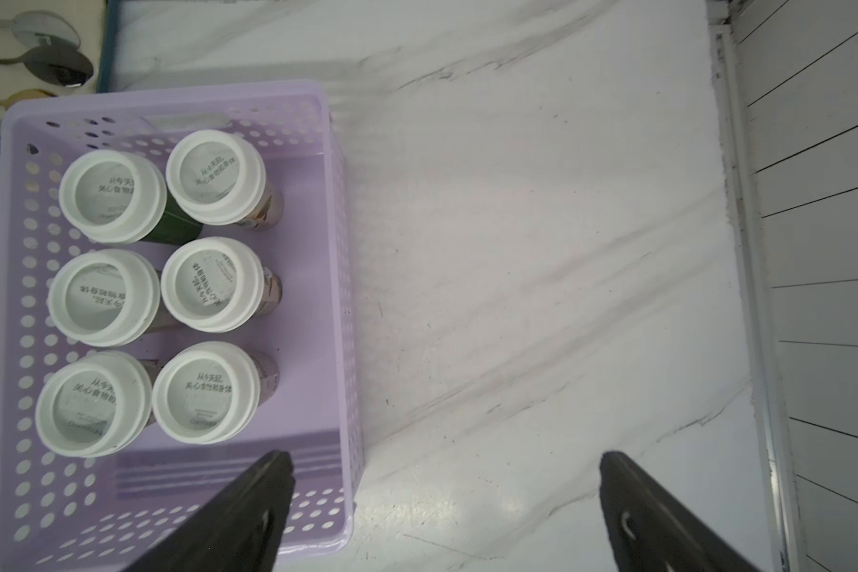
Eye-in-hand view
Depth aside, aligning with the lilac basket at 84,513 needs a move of 0.311 m to the left and 0.197 m down.
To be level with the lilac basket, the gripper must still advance 0.098 m.
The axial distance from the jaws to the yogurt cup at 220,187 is 0.204 m.
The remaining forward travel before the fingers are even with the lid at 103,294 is 0.161 m.
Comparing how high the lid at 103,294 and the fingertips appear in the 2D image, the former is higher.
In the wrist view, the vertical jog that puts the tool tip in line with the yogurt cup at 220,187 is 0.038 m up.
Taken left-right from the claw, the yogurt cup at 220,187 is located 0.186 m to the left.
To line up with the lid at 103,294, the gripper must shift left.
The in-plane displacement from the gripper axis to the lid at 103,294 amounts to 0.275 m to the left and 0.032 m down.
